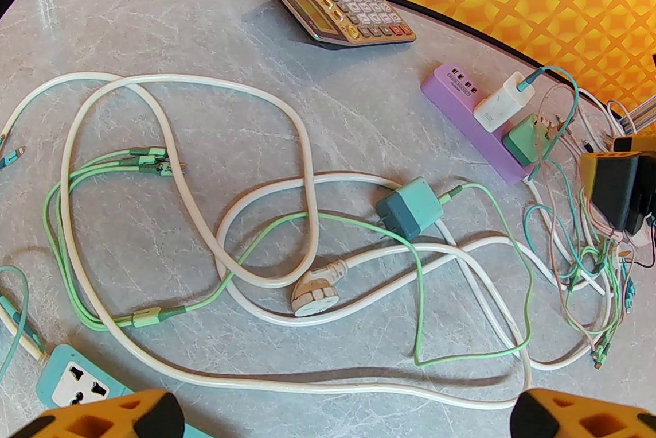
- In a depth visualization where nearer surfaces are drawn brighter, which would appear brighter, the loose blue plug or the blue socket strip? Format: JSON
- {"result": "the blue socket strip"}
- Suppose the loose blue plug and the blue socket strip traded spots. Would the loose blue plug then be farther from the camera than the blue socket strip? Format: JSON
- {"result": "no"}
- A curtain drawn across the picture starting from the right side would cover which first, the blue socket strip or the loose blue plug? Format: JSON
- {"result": "the loose blue plug"}
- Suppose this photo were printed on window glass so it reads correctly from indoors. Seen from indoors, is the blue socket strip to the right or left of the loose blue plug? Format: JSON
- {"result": "left"}
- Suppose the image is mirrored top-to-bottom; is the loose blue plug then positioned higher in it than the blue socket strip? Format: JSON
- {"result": "no"}
